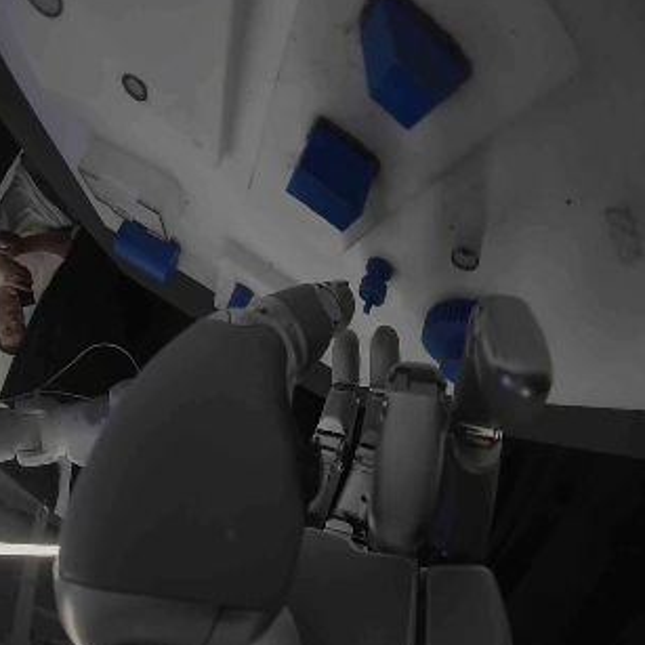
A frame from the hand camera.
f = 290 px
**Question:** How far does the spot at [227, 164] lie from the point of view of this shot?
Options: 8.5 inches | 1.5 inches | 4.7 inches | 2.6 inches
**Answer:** 4.7 inches

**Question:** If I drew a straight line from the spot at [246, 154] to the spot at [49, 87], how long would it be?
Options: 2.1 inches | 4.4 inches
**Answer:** 4.4 inches

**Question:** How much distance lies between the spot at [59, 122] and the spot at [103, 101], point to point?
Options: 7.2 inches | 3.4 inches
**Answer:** 3.4 inches

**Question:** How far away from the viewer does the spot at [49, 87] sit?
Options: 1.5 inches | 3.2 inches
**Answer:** 3.2 inches

